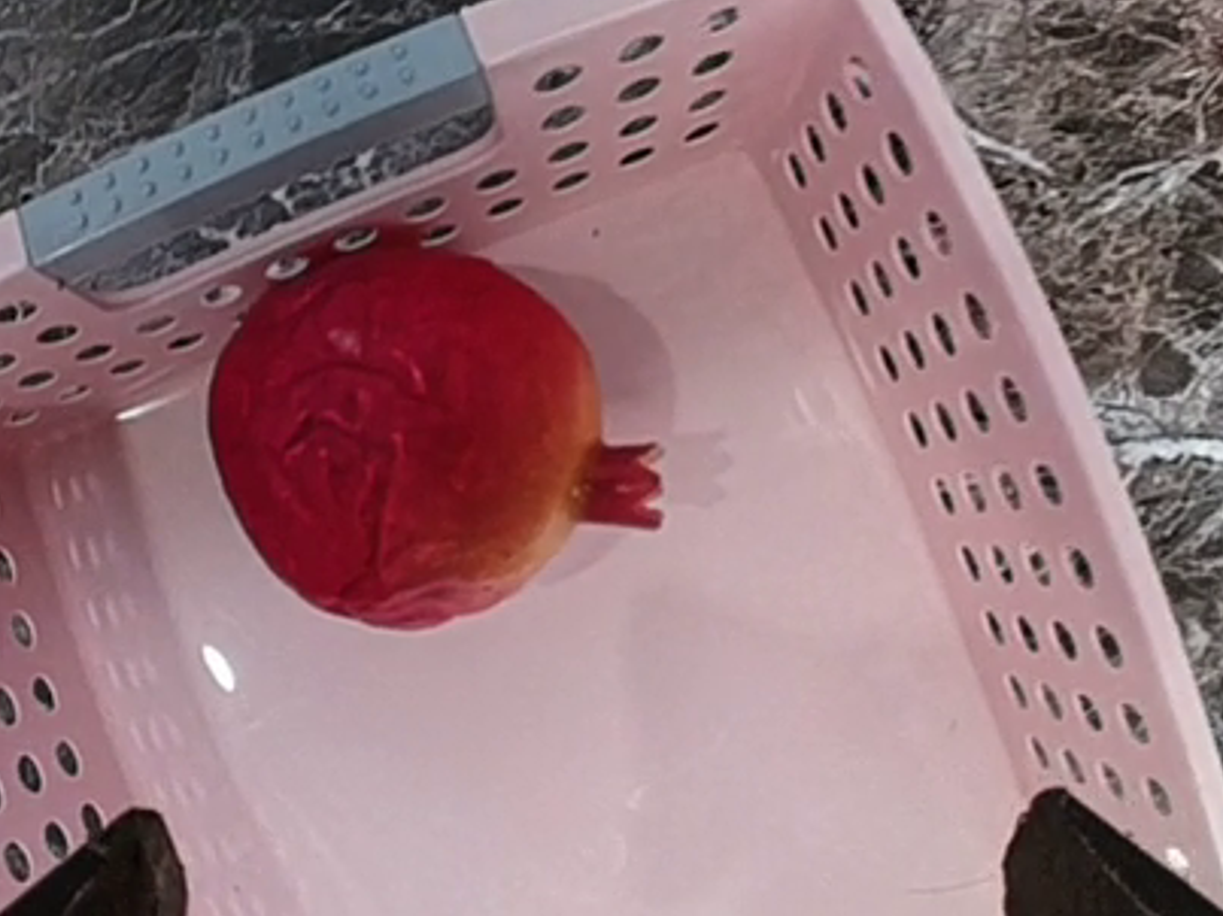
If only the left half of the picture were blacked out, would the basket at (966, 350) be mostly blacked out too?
no

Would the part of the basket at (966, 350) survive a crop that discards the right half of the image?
no

